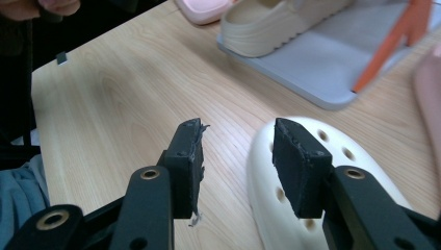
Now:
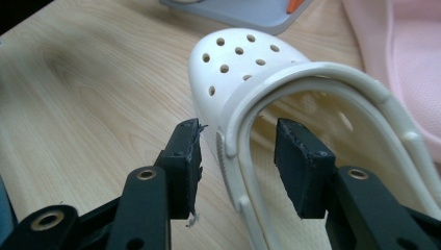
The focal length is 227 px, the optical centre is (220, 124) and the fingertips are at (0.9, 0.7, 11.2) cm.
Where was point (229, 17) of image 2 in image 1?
[290, 82]
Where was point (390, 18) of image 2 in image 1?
out of view
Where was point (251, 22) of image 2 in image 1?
[312, 93]
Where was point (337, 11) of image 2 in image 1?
[407, 97]
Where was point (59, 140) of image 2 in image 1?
[107, 177]
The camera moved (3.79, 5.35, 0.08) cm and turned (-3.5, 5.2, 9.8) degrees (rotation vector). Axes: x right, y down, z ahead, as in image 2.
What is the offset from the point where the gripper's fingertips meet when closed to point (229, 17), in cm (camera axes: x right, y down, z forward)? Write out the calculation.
Match in image 1: (290, 82)
Lens distortion: small
Without the rotation = (290, 82) rotated by (3.5, -5.2, -9.8) degrees = (260, 59)
Shift in y = 59 - 17 = 42 px
Pixels from centre = 59 - 124 = -65 px
Depth = (focal length × move down - pixels from centre × move ahead) / shift = (227 × 5.35 - (-65) × 0.08) / 42 = (1214.45 - (-5.2)) / 42 = 1219.65 / 42 = 29.0 cm
Right of the camera = (x - centre x) × depth / focal length = (229 - 220) × 29.0 / 227 = 1.1 cm
Down from the camera = (y - centre y) × depth / focal length = (17 - 124) × 29.0 / 227 = -13.7 cm
Offset = (right, down, depth) - fingertips = (1.1, -13.7, 29.0) - (0.9, 0.7, 11.2) = (0.2, -14.4, 17.8) cm
Between the fingers? no
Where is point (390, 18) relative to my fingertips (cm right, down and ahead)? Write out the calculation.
Match in image 1: out of view, so can't triangulate
Depth by eye ≈ 18.4 cm
Right of the camera ≈ 14.0 cm
Down from the camera ≈ -8.7 cm
Offset = (right, down, depth) - fingertips = (14.0, -8.7, 18.4) - (0.9, 0.7, 11.2) = (13.1, -9.4, 7.2) cm
Between the fingers? no
